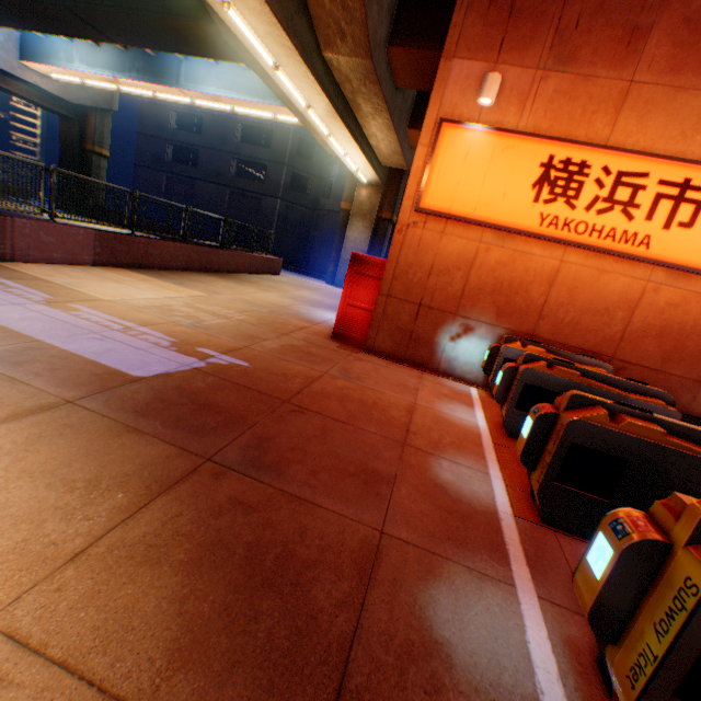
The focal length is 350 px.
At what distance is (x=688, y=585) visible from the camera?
148cm

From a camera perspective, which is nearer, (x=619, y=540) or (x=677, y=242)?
(x=619, y=540)

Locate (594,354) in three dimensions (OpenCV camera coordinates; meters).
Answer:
(4.71, 0.07, 6.77)

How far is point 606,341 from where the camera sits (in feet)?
21.9

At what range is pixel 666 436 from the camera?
293 cm

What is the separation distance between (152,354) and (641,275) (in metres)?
8.23

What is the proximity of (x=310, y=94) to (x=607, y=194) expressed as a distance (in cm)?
871

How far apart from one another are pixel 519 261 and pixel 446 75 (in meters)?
3.75

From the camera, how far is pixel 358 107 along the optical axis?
12.1 m

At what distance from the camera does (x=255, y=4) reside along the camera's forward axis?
704 centimetres

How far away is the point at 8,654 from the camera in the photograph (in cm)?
144

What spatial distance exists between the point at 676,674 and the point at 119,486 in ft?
10.3

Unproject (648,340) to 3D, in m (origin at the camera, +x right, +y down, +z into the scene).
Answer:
(5.53, -0.19, 6.50)

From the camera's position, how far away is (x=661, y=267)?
20.5 feet

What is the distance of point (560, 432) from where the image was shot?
3.10m

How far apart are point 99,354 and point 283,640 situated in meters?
4.04

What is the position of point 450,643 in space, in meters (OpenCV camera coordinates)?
(0.56, 1.62, 1.94)

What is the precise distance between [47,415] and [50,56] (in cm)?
2648

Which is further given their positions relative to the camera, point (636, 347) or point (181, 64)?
point (181, 64)

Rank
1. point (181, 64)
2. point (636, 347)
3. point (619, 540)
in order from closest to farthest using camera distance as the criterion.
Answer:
point (619, 540) → point (636, 347) → point (181, 64)

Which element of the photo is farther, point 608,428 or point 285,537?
point 608,428

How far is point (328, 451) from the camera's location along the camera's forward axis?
351 centimetres

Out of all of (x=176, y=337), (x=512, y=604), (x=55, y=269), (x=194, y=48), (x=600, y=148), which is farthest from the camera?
(x=194, y=48)
